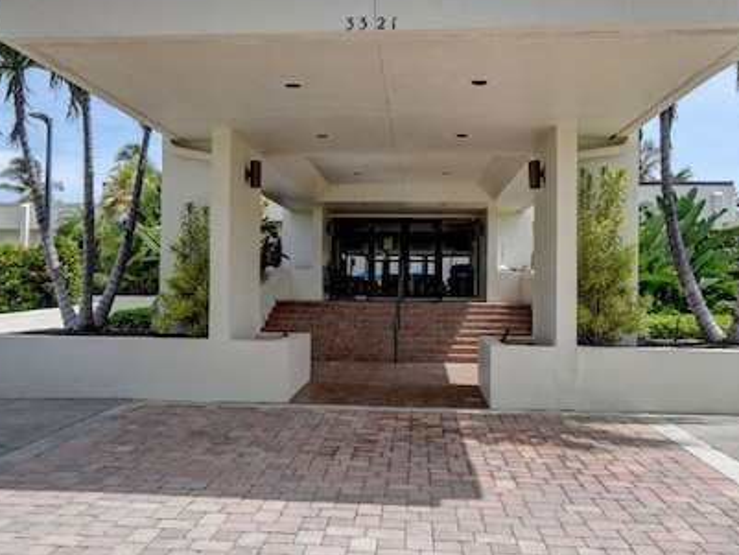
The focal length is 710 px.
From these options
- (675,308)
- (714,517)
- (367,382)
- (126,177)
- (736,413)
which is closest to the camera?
(714,517)

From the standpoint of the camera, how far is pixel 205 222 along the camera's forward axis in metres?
10.3

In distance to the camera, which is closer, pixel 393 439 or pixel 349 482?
pixel 349 482

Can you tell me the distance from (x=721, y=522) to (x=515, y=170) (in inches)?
326

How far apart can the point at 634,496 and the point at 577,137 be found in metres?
5.45

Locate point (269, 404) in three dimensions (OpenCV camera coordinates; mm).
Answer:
(-1170, 1490, 8306)

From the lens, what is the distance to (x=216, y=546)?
3.96 metres

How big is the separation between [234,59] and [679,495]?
5128 mm

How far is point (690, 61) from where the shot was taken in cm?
653

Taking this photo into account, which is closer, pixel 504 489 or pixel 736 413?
pixel 504 489

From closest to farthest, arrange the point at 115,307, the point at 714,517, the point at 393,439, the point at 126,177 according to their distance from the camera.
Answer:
the point at 714,517 → the point at 393,439 → the point at 115,307 → the point at 126,177

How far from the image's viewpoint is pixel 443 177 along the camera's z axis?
14.0 metres

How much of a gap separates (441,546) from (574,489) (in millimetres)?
1571

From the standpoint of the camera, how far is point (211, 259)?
8.77m

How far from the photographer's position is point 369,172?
13.4m

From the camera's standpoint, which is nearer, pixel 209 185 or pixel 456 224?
pixel 209 185

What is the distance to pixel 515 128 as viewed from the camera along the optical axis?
8874mm

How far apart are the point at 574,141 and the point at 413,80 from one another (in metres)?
2.62

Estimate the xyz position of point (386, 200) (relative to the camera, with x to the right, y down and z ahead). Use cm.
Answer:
(38, -180, 1647)

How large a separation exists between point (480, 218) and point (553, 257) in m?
10.2

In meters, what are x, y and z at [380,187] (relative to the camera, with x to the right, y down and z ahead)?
(0.24, -1.97, 15.43)

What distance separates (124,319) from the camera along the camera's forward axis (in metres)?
15.1

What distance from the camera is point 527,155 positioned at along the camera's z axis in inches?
415
